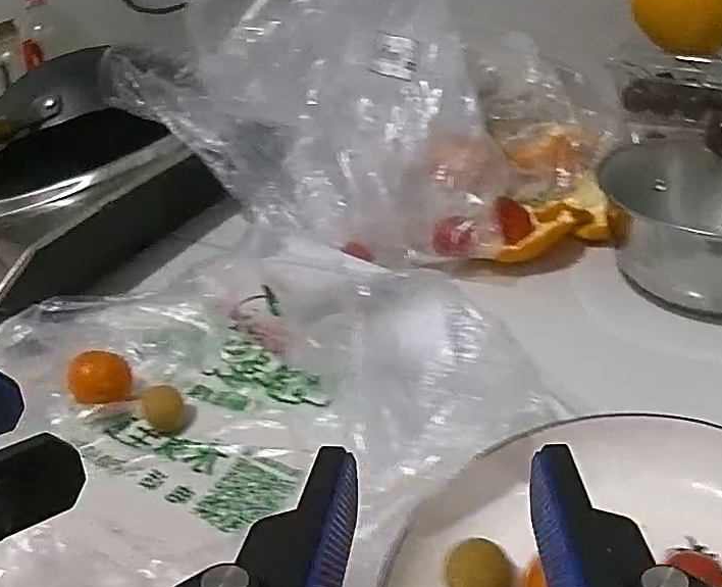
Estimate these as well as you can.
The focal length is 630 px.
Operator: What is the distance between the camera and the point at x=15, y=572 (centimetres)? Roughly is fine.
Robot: 26 centimetres.
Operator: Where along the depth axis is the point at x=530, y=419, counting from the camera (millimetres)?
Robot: 252 millimetres.
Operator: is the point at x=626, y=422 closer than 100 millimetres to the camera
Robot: No.
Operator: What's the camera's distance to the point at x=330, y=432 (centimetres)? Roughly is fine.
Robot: 32 centimetres.
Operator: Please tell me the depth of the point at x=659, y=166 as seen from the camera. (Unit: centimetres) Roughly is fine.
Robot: 39 centimetres.
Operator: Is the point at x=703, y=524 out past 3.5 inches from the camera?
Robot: Yes.
